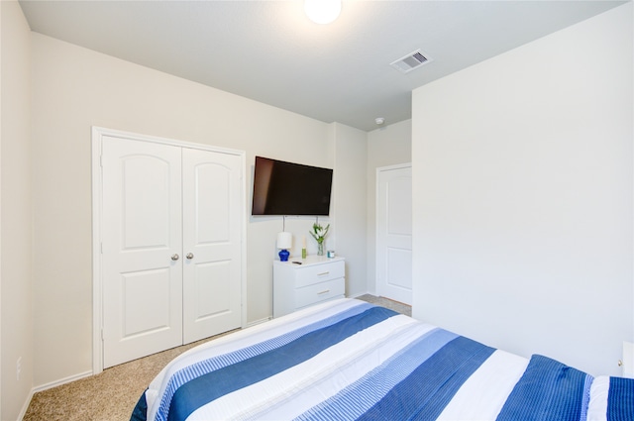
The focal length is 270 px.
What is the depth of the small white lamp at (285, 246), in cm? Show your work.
Edge pixels: (285, 231), (283, 261)
Actual span ≈ 37.2 cm
Span in the image = √((285 - 283)² + (261 - 231)²) = 30 px
Distance from the camera = focal length · actual span / span in the image = 270 · 37.2 / 30 = 334.8 cm
